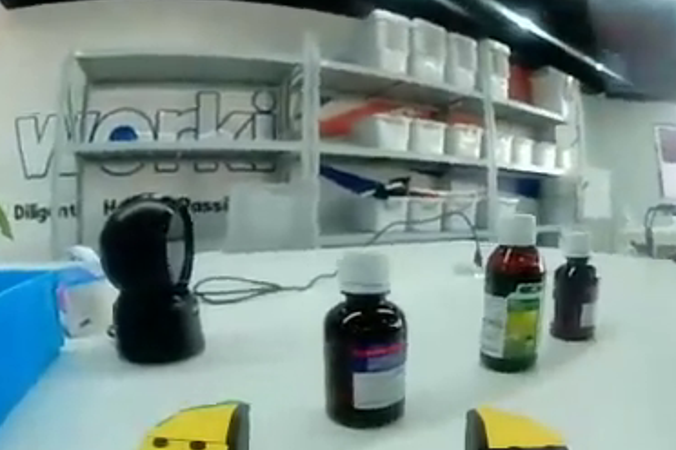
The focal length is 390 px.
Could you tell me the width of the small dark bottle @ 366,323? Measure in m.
0.043

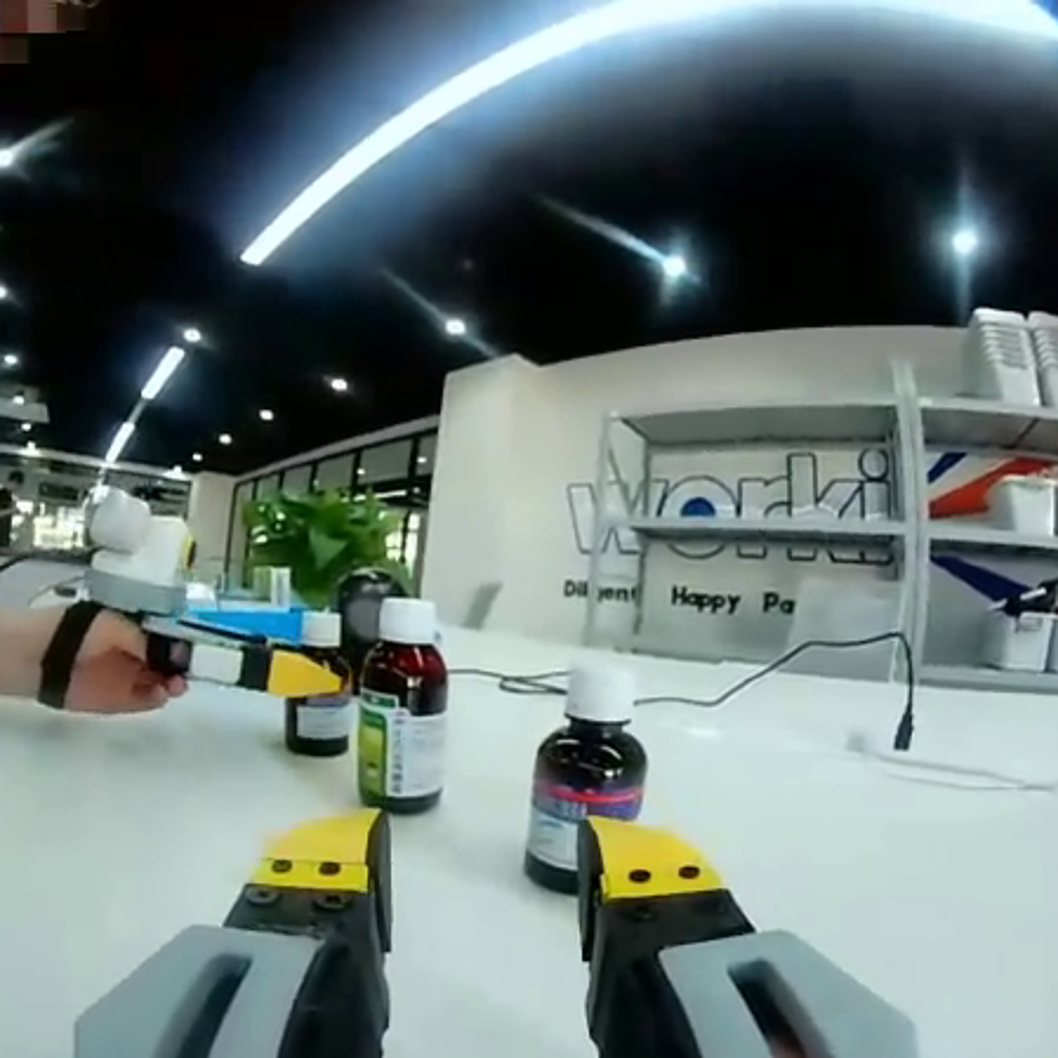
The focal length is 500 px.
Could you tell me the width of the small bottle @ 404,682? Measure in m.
0.044

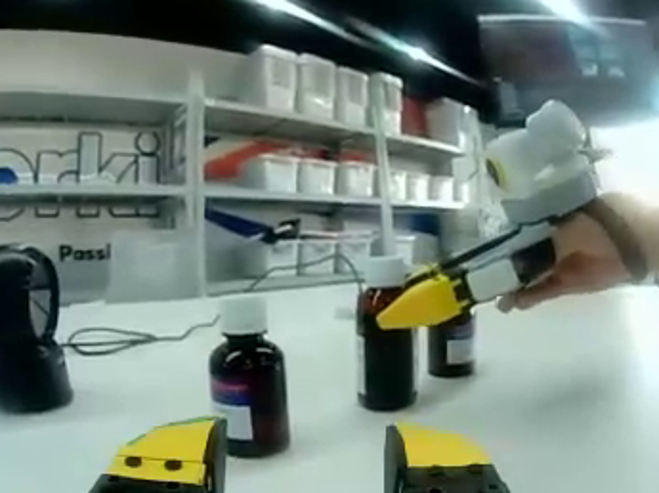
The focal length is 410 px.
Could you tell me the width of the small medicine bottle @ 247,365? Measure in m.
0.044

